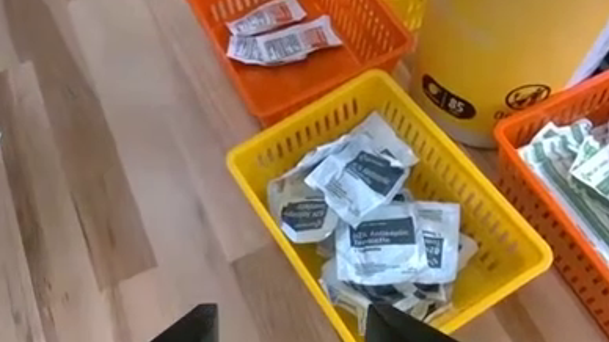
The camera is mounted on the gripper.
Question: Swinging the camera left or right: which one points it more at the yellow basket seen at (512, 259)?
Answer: right

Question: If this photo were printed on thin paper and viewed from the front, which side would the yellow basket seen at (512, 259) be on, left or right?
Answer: right

